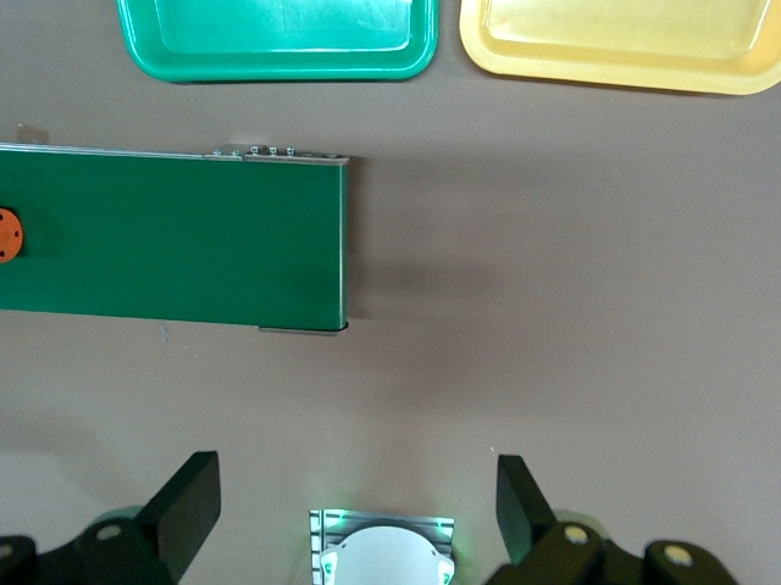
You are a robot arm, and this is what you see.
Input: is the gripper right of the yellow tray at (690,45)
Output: Nope.
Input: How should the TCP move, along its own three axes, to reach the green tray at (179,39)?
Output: 168 mm left, 248 mm up and 266 mm forward.
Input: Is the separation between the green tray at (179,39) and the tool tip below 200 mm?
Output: Nope.
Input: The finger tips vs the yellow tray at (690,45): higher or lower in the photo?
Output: Lower.
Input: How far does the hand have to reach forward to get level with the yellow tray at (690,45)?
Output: 243 mm.
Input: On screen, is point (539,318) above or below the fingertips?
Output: Above.
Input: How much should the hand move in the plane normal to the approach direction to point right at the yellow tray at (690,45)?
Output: 254 mm right and 236 mm up.
